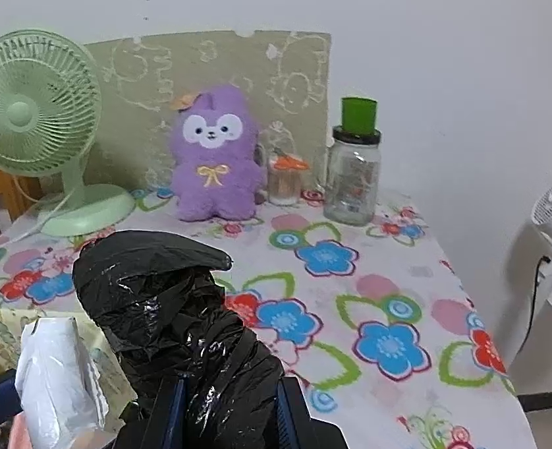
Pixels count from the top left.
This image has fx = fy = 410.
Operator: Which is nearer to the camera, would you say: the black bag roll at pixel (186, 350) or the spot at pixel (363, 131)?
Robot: Should be the black bag roll at pixel (186, 350).
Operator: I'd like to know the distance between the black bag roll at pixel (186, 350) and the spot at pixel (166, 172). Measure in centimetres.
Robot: About 66 centimetres.
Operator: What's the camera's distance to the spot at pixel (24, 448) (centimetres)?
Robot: It's roughly 21 centimetres from the lens.
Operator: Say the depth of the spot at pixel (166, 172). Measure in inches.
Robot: Looks like 29 inches.
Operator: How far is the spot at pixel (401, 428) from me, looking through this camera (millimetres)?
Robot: The spot at pixel (401, 428) sits about 295 millimetres away.
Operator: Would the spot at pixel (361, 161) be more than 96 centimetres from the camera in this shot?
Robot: no
